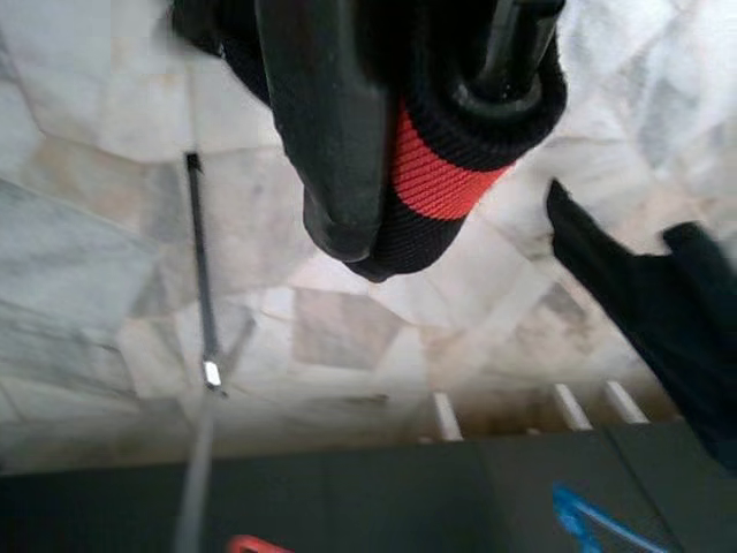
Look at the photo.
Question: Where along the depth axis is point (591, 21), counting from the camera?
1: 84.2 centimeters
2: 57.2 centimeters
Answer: 1: 84.2 centimeters

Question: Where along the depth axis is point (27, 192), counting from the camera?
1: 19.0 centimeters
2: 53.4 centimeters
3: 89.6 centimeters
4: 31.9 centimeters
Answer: 3: 89.6 centimeters

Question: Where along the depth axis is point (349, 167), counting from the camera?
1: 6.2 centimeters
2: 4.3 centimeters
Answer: 1: 6.2 centimeters

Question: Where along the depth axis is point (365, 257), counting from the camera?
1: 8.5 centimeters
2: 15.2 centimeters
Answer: 1: 8.5 centimeters

